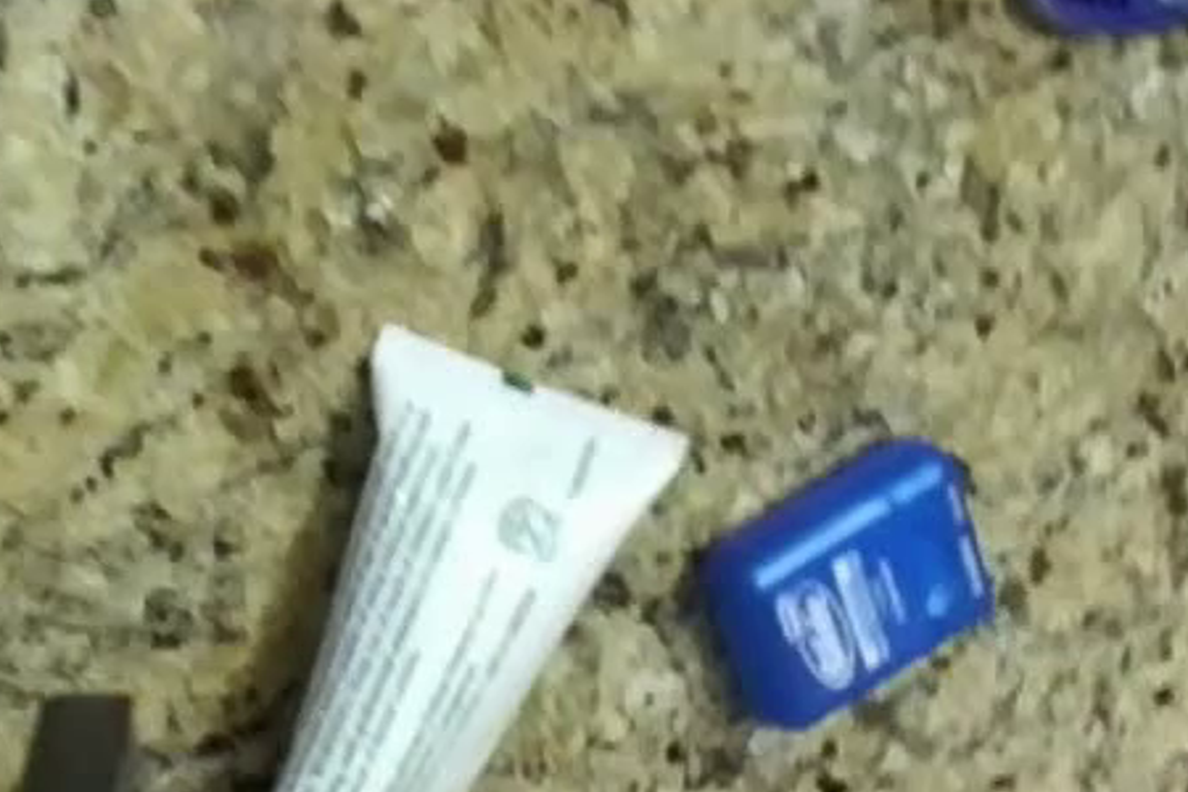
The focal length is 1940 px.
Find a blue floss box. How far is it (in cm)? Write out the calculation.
Location: (851, 584)
Edges: (718, 664), (967, 510)
Span in the image = sqrt((967 - 718)^2 + (664 - 510)^2) = 293 px
True span ≈ 5.6 cm
Depth = focal length * true span / span in the image = 1940 * 5.6 / 293 = 37.1 cm
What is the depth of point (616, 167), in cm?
33.0
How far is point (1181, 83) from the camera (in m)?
0.371
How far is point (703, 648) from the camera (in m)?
0.367
